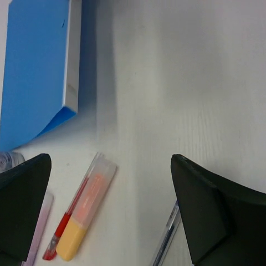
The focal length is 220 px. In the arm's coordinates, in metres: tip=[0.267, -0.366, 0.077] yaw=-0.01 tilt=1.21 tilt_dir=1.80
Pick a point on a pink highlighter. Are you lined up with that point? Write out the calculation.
Pink highlighter: pixel (40, 233)
Spot straight below the gripper: (155, 169)
Gap right in the image ≈ -0.158 m
Gap up in the image ≈ -0.072 m
Image right, in the arm's axes = (cos(yaw), sin(yaw)) = (cos(-0.01), sin(-0.01)) = (1.000, -0.010)
Image up, in the arm's axes = (-sin(yaw), cos(yaw)) = (0.010, 1.000)
Move = gap right · image right + gap up · image up = -0.158 · (1.000, -0.010) + (-0.072) · (0.010, 1.000) = (-0.159, -0.070) m
Goal = tip + move = (0.267, -0.366) + (-0.159, -0.070) = (0.108, -0.436) m
Distance to move = √((-0.159)² + (-0.070)²) = 0.174 m
Lined up (within 0.02 m)? 0.174 ≥ 0.02, so no
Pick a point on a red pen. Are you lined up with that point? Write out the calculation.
Red pen: pixel (62, 225)
Spot straight below the gripper: (155, 169)
Gap right in the image ≈ -0.115 m
Gap up in the image ≈ -0.058 m
Image right, in the arm's axes = (cos(yaw), sin(yaw)) = (cos(-0.01), sin(-0.01)) = (1.000, -0.010)
Image up, in the arm's axes = (-sin(yaw), cos(yaw)) = (0.010, 1.000)
Move = gap right · image right + gap up · image up = -0.115 · (1.000, -0.010) + (-0.058) · (0.010, 1.000) = (-0.116, -0.057) m
Goal = tip + move = (0.267, -0.366) + (-0.116, -0.057) = (0.151, -0.423) m
Distance to move = √((-0.116)² + (-0.057)²) = 0.129 m
Lined up (within 0.02 m)? 0.129 ≥ 0.02, so no
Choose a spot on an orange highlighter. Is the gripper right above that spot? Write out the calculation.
Orange highlighter: pixel (86, 213)
Spot straight below the gripper: (155, 169)
Gap right in the image ≈ -0.076 m
Gap up in the image ≈ -0.043 m
Image right, in the arm's axes = (cos(yaw), sin(yaw)) = (cos(-0.01), sin(-0.01)) = (1.000, -0.010)
Image up, in the arm's axes = (-sin(yaw), cos(yaw)) = (0.010, 1.000)
Move = gap right · image right + gap up · image up = -0.076 · (1.000, -0.010) + (-0.043) · (0.010, 1.000) = (-0.076, -0.042) m
Goal = tip + move = (0.267, -0.366) + (-0.076, -0.042) = (0.191, -0.408) m
Distance to move = √((-0.076)² + (-0.042)²) = 0.087 m
Lined up (within 0.02 m)? 0.087 ≥ 0.02, so no
